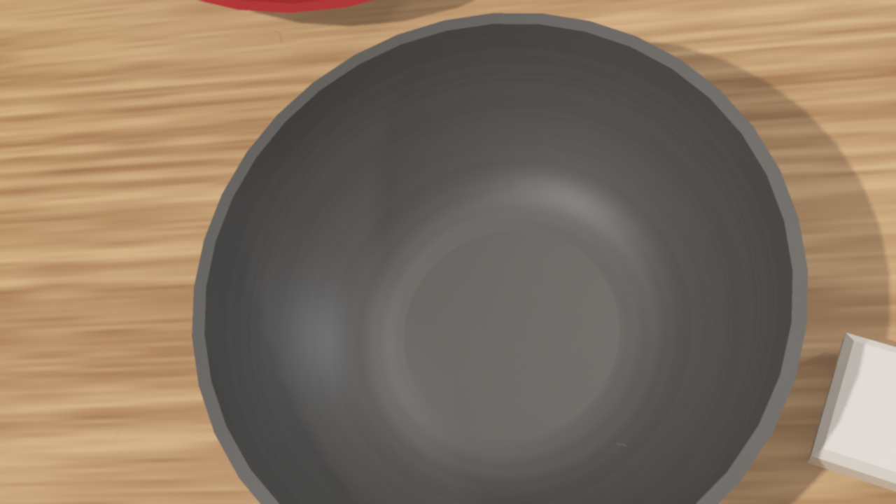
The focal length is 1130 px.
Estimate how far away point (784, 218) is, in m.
0.238
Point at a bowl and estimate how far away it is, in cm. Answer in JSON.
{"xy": [501, 278], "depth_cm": 28.7}
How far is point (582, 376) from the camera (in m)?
0.274
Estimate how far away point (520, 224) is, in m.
0.291
